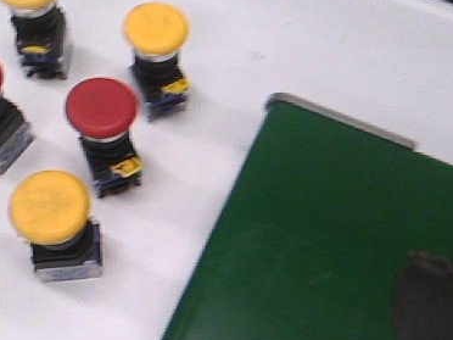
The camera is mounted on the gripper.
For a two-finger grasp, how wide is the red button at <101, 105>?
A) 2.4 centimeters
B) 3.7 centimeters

B

